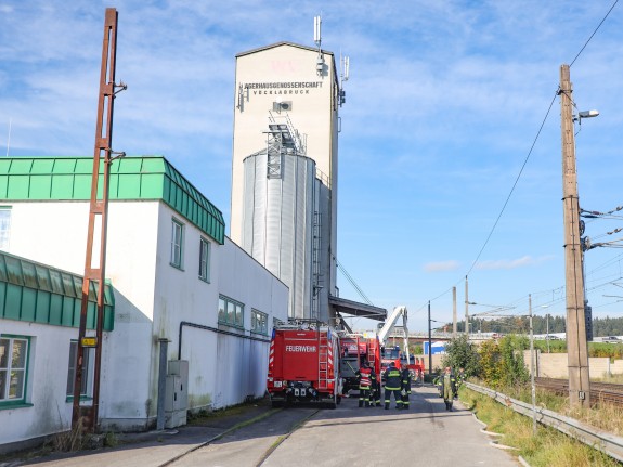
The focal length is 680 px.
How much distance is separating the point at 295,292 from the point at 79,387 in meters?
25.5

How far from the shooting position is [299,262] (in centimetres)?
3928

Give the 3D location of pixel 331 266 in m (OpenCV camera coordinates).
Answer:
(1.30, 2.18, 45.60)

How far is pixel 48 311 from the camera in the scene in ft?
44.9

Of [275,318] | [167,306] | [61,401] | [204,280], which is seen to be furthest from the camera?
[275,318]

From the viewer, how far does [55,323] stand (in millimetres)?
14021

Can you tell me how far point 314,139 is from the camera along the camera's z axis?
45734 millimetres

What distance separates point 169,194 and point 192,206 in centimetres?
223

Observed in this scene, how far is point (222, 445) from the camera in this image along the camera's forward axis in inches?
567

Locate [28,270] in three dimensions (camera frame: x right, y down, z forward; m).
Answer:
(-5.46, 0.71, 13.00)

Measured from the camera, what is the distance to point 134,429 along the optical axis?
639 inches

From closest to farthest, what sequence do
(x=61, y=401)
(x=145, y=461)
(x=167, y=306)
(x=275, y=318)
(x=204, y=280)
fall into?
(x=145, y=461)
(x=61, y=401)
(x=167, y=306)
(x=204, y=280)
(x=275, y=318)

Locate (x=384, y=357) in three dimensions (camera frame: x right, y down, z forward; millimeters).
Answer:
(4522, 7702, 42514)

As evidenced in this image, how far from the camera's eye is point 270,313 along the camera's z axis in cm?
3315

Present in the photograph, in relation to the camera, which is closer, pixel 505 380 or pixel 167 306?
pixel 167 306

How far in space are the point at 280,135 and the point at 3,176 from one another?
25908 mm

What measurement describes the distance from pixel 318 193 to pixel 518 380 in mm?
19031

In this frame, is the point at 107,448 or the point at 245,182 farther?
the point at 245,182

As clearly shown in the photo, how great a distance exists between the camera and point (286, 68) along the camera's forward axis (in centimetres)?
4607

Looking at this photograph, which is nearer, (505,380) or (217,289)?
(217,289)

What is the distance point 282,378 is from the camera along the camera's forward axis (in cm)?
2509

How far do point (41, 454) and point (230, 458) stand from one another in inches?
138

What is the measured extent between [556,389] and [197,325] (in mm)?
20203
